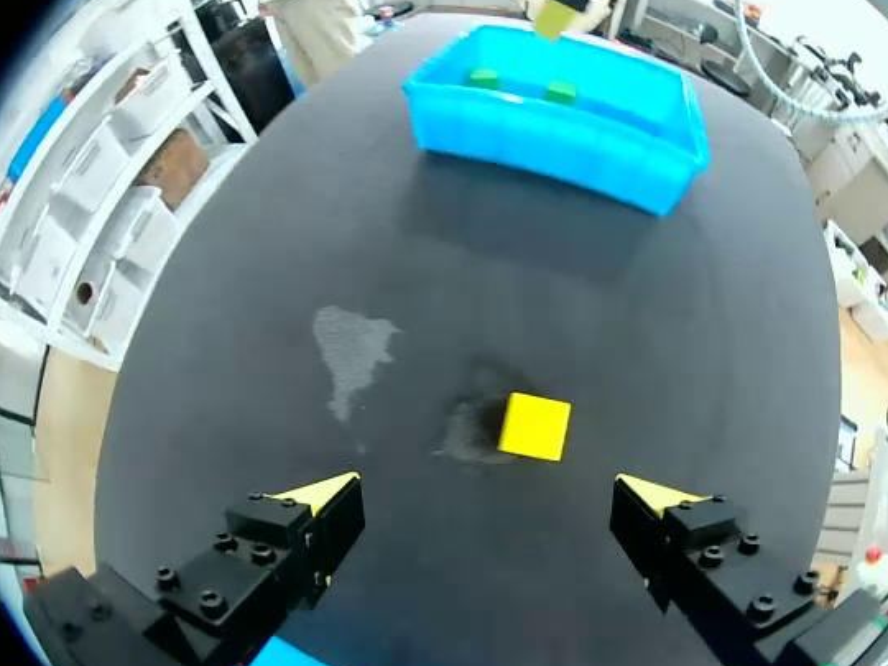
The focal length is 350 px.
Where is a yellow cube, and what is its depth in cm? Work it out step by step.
Pixel: (533, 421)
Opposite edges: (503, 420), (564, 433)
Apparent span = sqrt((564 - 503)**2 + (433 - 420)**2) = 62 px
True span ~ 3.2 cm
Depth = focal length * true span / apparent span = 350 * 3.2 / 62 = 18.1 cm
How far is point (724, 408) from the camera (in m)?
0.203
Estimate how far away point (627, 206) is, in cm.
25.0
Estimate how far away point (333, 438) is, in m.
0.193
